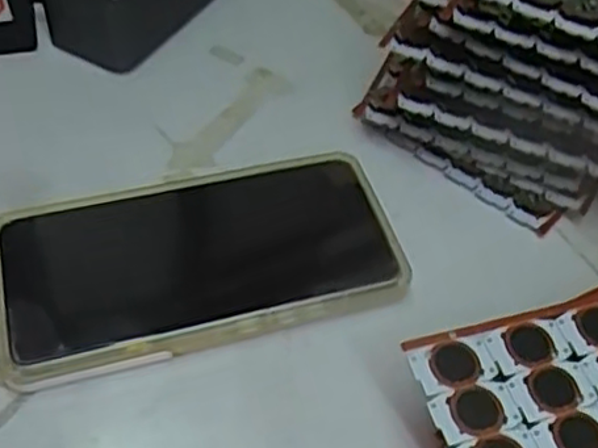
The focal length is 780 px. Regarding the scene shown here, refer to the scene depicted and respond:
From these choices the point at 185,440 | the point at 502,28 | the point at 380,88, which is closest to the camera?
the point at 185,440

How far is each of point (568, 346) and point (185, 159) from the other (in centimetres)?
19.8

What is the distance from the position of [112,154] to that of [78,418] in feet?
0.65

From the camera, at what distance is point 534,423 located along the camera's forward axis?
264 millimetres

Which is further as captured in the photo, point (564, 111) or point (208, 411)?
point (564, 111)

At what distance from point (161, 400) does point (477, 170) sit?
7.36 inches

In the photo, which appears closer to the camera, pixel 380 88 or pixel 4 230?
pixel 4 230

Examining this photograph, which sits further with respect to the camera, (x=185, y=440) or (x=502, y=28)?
(x=502, y=28)

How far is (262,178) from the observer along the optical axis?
0.36 meters

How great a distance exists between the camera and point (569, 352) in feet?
0.93

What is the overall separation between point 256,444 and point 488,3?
199mm

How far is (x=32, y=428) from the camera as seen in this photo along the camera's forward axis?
29.3 centimetres

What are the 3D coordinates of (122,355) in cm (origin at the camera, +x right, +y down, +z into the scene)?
(-6.7, 5.0, 30.2)

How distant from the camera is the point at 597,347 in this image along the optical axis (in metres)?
0.28

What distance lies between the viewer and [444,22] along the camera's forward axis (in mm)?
340

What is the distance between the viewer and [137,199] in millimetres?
352

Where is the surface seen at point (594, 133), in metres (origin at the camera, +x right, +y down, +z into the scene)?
(0.127, -0.039, 0.332)

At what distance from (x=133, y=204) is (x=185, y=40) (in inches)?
5.29

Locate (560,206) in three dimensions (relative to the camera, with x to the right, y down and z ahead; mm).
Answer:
(126, -8, 372)

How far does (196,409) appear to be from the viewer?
0.982 ft

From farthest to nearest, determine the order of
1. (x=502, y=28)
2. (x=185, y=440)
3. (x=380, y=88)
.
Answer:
(x=380, y=88) → (x=502, y=28) → (x=185, y=440)

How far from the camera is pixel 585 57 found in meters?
0.32

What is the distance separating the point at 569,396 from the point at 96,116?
292mm
